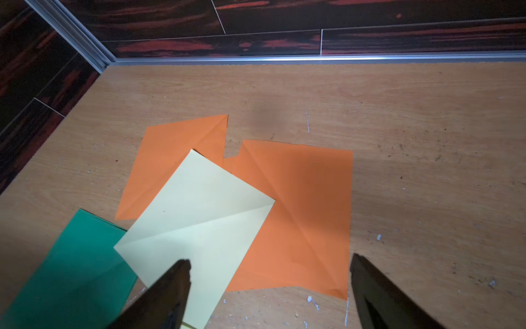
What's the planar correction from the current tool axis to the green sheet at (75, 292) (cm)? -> It's 28.7 cm left and 19.7 cm down.
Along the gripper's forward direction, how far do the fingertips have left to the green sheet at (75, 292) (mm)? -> I'd say 101 mm.
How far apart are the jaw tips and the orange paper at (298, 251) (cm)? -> Estimated at 16.6 cm.
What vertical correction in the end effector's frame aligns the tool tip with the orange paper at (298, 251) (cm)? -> Move the gripper 11.9 cm down.
